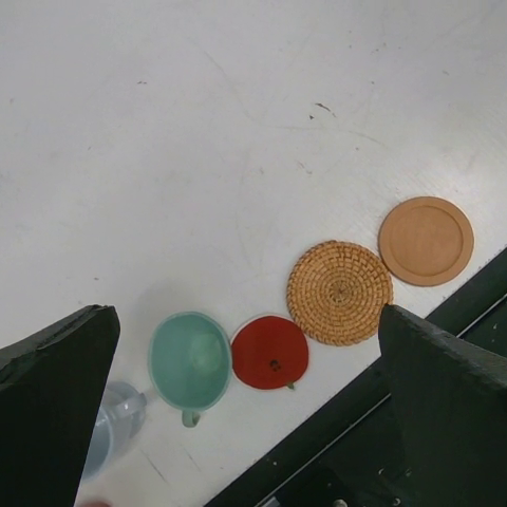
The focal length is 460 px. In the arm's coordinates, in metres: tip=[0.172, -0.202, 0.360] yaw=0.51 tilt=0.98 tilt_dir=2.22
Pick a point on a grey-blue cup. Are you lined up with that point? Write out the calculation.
Grey-blue cup: at (112, 423)
Going straight down, the gripper lands at: (316, 306)
Error right in the image ≈ -0.183 m
Error up in the image ≈ -0.108 m
Image right, in the arm's axes = (cos(yaw), sin(yaw)) = (cos(0.51), sin(0.51)) = (0.873, 0.488)
Image up, in the arm's axes = (-sin(yaw), cos(yaw)) = (-0.488, 0.873)
Move = error right · image right + error up · image up = -0.183 · (0.873, 0.488) + (-0.108) · (-0.488, 0.873) = (-0.107, -0.184) m
New position = tip + move = (0.172, -0.202) + (-0.107, -0.184) = (0.065, -0.386) m
Distance to move = √((-0.107)² + (-0.184)²) = 0.213 m
Lined up (within 0.02 m)? 0.213 ≥ 0.02, so no
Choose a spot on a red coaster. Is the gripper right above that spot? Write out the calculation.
Red coaster: at (269, 352)
Going straight down, the gripper lands at: (316, 306)
Error right in the image ≈ -0.050 m
Error up in the image ≈ -0.049 m
Image right, in the arm's axes = (cos(yaw), sin(yaw)) = (cos(0.51), sin(0.51)) = (0.873, 0.488)
Image up, in the arm's axes = (-sin(yaw), cos(yaw)) = (-0.488, 0.873)
Move = error right · image right + error up · image up = -0.050 · (0.873, 0.488) + (-0.049) · (-0.488, 0.873) = (-0.020, -0.067) m
New position = tip + move = (0.172, -0.202) + (-0.020, -0.067) = (0.152, -0.269) m
Distance to move = √((-0.020)² + (-0.067)²) = 0.070 m
Lined up (within 0.02 m)? 0.070 ≥ 0.02, so no
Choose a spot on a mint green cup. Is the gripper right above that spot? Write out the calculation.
Mint green cup: at (190, 359)
Going straight down, the gripper lands at: (316, 306)
Error right in the image ≈ -0.137 m
Error up in the image ≈ -0.059 m
Image right, in the arm's axes = (cos(yaw), sin(yaw)) = (cos(0.51), sin(0.51)) = (0.873, 0.488)
Image up, in the arm's axes = (-sin(yaw), cos(yaw)) = (-0.488, 0.873)
Move = error right · image right + error up · image up = -0.137 · (0.873, 0.488) + (-0.059) · (-0.488, 0.873) = (-0.091, -0.118) m
New position = tip + move = (0.172, -0.202) + (-0.091, -0.118) = (0.081, -0.320) m
Distance to move = √((-0.091)² + (-0.118)²) = 0.149 m
Lined up (within 0.02 m)? 0.149 ≥ 0.02, so no
